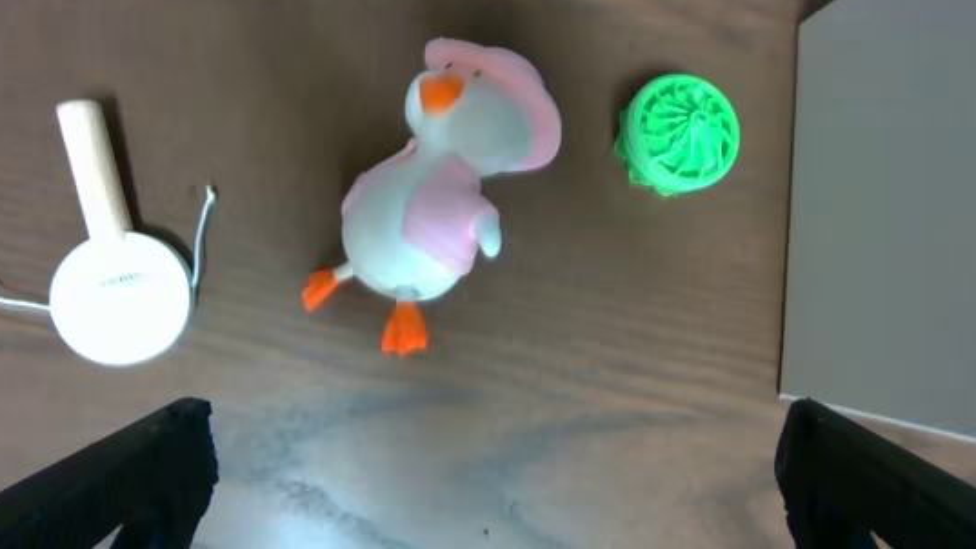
The lateral offset of the round green ribbed toy at (678, 139) from the gripper fingertips is 83 millimeters to the right.
In this image, the pink-white toy at (420, 219) sits on the gripper's left.
To reach the box at (926, 348), the hand has to go right.
Along the gripper's pointing direction, the round green ribbed toy at (678, 139) lies ahead of the fingertips by 176 millimeters.
